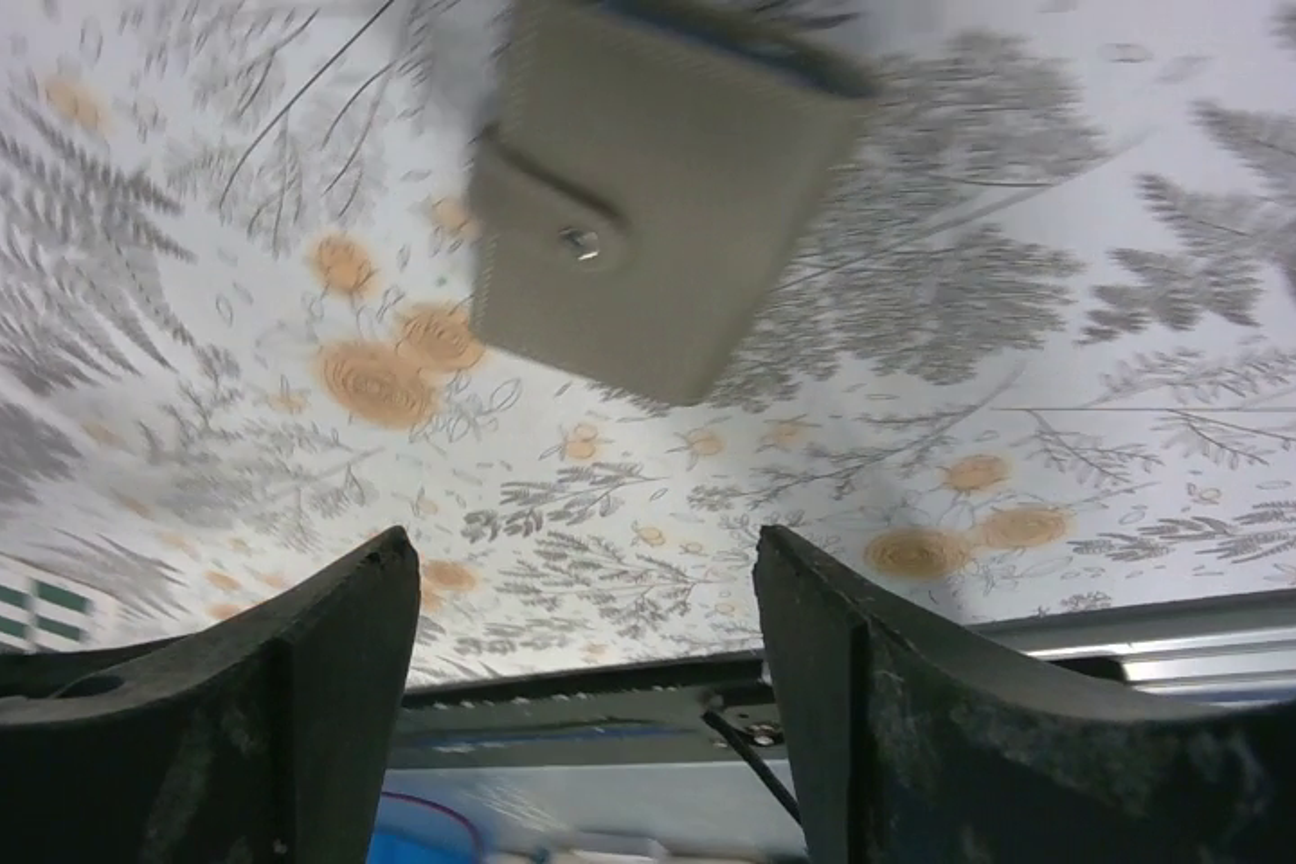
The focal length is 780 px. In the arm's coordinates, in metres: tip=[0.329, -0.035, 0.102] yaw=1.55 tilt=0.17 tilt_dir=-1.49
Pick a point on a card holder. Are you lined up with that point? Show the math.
Card holder: at (670, 135)
Where the gripper would land: (642, 267)
Gap right in the image ≈ 0.005 m
Gap up in the image ≈ 0.037 m
Image right, in the arm's axes = (cos(yaw), sin(yaw)) = (cos(1.55), sin(1.55)) = (0.021, 1.000)
Image up, in the arm's axes = (-sin(yaw), cos(yaw)) = (-1.000, 0.021)
Move = gap right × image right + gap up × image up = 0.005 × (0.021, 1.000) + 0.037 × (-1.000, 0.021) = (-0.037, 0.006) m
Goal = tip + move = (0.329, -0.035) + (-0.037, 0.006) = (0.292, -0.029) m
Length of the move = √((-0.037)² + 0.006²) = 0.037 m
Lined up (within 0.02 m)? 0.037 ≥ 0.02, so no
